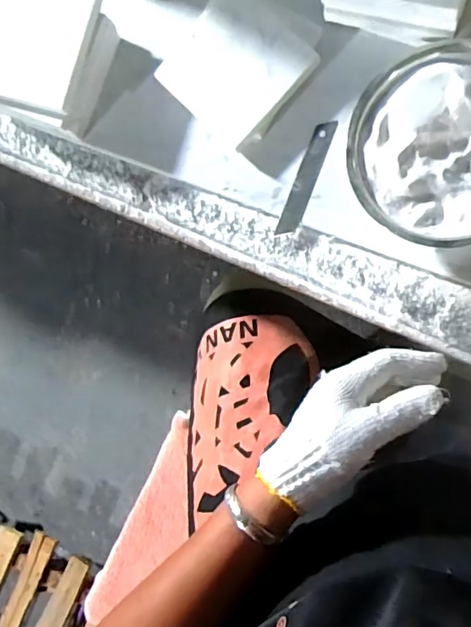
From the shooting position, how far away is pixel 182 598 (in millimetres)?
331

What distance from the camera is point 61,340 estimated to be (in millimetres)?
1319

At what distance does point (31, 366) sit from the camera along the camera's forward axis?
52.94 inches

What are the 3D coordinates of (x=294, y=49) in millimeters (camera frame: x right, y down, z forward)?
(51, -211, 442)

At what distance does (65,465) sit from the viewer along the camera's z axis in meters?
1.259

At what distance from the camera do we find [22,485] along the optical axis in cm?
127.1

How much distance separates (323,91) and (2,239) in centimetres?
112.2

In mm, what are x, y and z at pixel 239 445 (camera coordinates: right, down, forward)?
(5, 131, 501)

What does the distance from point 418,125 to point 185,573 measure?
361 mm

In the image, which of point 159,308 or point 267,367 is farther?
point 159,308

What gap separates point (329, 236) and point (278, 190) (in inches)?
2.28

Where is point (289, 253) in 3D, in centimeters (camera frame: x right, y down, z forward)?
(4.8, -5.0, 45.1)

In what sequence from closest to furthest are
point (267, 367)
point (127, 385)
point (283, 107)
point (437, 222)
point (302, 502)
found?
point (302, 502), point (437, 222), point (283, 107), point (267, 367), point (127, 385)

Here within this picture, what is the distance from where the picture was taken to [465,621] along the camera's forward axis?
0.192 metres

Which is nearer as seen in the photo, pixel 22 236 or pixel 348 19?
pixel 348 19

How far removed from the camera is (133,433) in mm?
1269

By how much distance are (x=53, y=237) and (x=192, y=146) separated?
96.8cm

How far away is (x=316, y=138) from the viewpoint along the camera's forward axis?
1.454ft

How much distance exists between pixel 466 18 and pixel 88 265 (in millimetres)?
1072

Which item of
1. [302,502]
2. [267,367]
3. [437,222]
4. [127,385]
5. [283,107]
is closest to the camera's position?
[302,502]

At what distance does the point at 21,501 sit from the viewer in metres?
1.266

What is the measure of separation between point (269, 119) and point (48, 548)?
102.3cm

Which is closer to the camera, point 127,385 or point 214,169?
point 214,169
